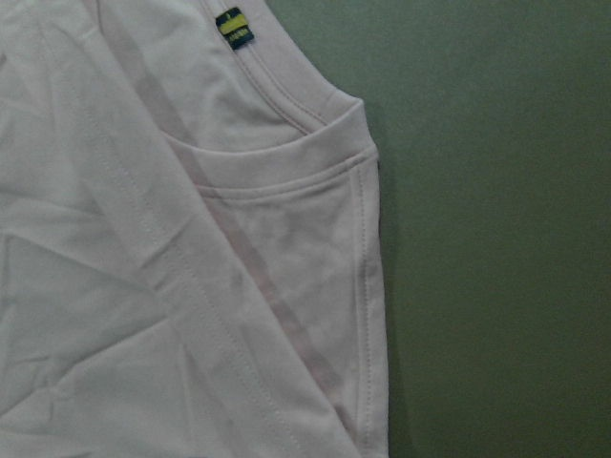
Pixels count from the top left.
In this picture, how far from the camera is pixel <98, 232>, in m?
Roughly 0.20 m
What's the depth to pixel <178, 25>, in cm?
Roughly 20 cm
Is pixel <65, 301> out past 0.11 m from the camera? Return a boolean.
True
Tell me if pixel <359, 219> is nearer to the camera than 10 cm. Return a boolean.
False
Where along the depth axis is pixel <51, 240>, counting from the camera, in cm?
Roughly 20 cm
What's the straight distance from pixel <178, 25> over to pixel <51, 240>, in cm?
Roughly 11 cm
